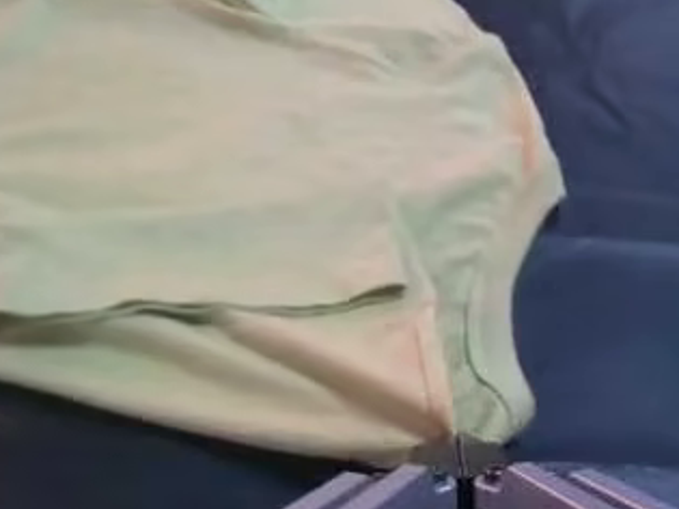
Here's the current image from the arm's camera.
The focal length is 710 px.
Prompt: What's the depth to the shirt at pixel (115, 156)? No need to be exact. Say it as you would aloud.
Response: Three hundred ninety millimetres.

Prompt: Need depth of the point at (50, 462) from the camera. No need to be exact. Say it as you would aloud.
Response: Two hundred seventy-four millimetres.

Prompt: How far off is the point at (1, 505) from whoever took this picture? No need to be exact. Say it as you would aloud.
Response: Two hundred sixty-four millimetres.

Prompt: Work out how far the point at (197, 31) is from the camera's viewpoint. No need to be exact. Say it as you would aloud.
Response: Four hundred seventy-seven millimetres.

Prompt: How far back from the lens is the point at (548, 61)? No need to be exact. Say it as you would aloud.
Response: Four hundred thirty-one millimetres.

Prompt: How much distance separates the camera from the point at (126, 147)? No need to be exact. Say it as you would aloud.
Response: Three hundred ninety-four millimetres.

